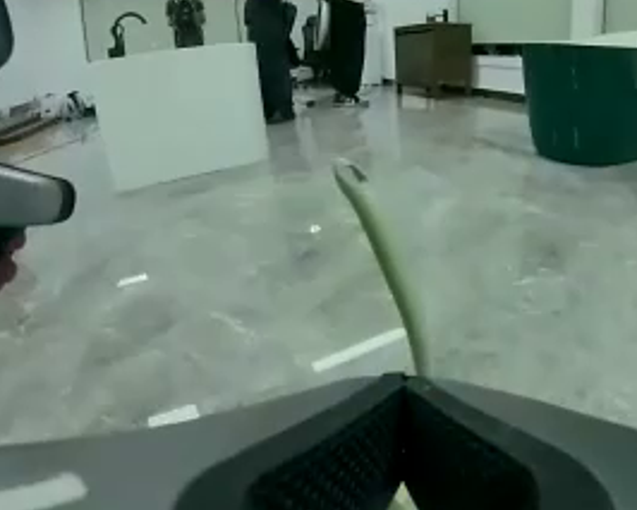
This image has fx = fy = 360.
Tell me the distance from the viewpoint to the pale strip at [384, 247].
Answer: 23.4 centimeters.
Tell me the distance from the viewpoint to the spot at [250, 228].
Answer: 112.4 centimeters.
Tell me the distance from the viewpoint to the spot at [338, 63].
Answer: 288.0 centimeters.
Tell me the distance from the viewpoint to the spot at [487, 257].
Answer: 79.7 centimeters.
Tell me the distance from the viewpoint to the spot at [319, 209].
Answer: 117.9 centimeters.
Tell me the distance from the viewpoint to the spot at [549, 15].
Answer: 221.3 centimeters.
